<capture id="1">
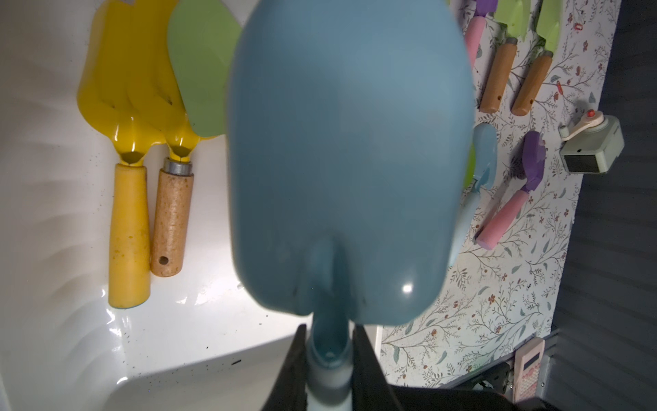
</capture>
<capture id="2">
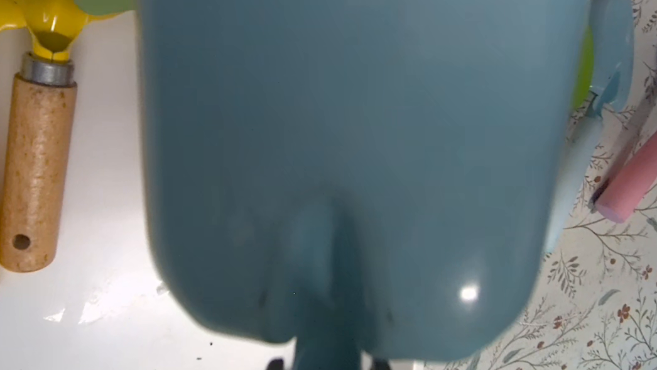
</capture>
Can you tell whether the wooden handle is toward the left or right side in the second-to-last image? left
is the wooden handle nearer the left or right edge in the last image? left
